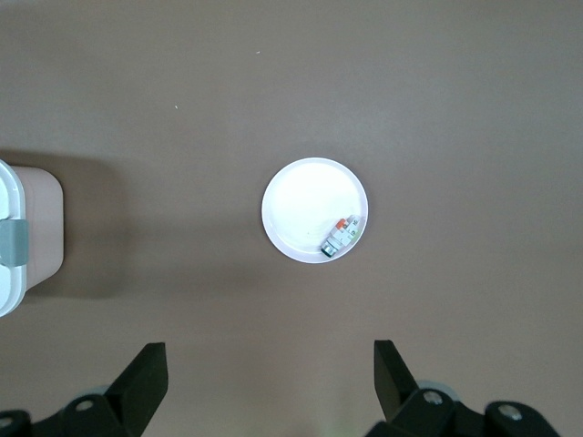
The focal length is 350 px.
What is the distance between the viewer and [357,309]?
0.65m

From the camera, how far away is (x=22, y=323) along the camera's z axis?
652 millimetres

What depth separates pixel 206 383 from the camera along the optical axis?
2.200 ft

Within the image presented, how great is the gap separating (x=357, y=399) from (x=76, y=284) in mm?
572

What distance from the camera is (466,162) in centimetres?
62.0

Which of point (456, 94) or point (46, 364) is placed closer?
point (456, 94)

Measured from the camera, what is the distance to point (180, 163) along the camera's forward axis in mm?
616

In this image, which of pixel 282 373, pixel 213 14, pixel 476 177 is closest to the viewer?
pixel 213 14

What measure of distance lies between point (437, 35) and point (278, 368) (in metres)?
0.66

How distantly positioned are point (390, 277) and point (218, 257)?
316mm

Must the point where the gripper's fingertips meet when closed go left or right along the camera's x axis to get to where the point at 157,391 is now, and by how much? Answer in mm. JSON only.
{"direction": "left", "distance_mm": 43}

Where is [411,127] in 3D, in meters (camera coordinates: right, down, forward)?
(0.205, -0.160, 0.611)

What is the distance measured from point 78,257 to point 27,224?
0.16 m

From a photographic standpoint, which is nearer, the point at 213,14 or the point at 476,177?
the point at 213,14

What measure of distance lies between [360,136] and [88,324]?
606mm

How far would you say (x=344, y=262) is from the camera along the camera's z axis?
64.2 cm

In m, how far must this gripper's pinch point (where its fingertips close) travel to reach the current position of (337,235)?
0.45

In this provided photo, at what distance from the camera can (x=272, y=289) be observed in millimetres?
647

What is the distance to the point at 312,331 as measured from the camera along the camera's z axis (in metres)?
0.66

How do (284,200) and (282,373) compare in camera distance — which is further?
(282,373)

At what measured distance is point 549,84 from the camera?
603mm

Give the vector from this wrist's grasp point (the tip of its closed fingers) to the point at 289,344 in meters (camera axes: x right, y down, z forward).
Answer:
(0.003, 0.175, 0.498)

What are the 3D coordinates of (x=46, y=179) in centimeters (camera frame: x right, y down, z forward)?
(-41.1, -6.7, 57.9)

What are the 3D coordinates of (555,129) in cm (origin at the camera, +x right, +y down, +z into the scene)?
(46.0, -15.9, 61.3)

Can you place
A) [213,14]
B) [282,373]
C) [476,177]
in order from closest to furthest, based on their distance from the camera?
[213,14] → [476,177] → [282,373]

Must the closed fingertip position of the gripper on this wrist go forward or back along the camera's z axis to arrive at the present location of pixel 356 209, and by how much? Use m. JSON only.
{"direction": "forward", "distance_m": 0.460}

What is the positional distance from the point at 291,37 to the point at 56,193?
479 millimetres
